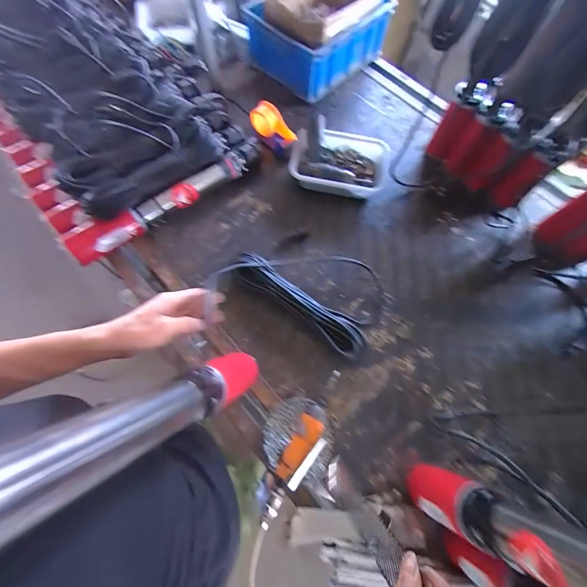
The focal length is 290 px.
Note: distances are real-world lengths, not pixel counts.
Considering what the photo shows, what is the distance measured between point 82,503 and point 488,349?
2.465 feet

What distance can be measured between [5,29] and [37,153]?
1.241 ft

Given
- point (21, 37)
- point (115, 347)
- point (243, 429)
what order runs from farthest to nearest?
point (21, 37) → point (243, 429) → point (115, 347)

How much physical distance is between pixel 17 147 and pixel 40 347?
27.77 inches

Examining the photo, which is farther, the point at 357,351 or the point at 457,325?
the point at 457,325

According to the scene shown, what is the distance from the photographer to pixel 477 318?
0.690 metres

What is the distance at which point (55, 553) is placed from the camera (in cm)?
21.2

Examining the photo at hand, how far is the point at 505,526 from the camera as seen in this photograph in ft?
1.141

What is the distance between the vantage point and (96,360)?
0.363 metres

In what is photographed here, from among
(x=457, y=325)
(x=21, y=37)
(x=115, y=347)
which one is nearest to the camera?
(x=115, y=347)

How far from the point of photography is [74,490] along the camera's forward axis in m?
0.217

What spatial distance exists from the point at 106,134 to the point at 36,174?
0.214 metres

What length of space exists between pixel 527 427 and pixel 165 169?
0.976m

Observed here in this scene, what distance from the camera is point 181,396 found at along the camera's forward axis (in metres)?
0.362

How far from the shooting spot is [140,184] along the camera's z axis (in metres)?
0.655

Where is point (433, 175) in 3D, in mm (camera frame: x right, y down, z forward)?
(400, -336, 822)

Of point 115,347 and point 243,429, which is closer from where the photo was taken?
point 115,347

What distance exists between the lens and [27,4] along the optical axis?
0.875m

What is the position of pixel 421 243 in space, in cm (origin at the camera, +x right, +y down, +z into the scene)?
(34.0, -13.3, 77.0)

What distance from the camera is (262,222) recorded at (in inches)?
29.63

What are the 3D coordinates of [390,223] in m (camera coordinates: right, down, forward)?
(0.263, -0.189, 0.783)

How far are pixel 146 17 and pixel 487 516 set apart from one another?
1590mm

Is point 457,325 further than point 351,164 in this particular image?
No
